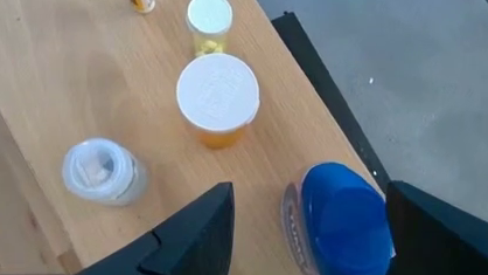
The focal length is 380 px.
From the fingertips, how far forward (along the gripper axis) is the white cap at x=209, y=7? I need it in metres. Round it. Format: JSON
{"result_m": 0.14}

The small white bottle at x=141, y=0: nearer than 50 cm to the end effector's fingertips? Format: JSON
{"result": true}

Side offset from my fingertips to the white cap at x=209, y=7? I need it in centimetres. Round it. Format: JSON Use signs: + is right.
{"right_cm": -5}

